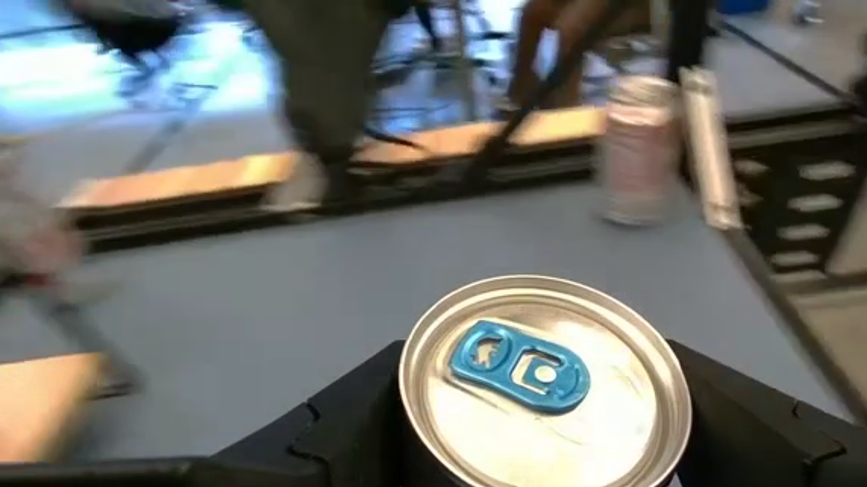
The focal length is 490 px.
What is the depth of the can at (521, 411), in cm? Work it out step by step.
Real size ≈ 4.8 cm
Endpoints: (405, 411), (690, 411)
Apparent size = 690 - 405 = 285 px
Depth = focal length · real size / apparent size = 490 · 4.8 / 285 = 8.3 cm
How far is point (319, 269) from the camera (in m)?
0.496
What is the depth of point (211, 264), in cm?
53.1
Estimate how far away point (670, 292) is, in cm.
40.2
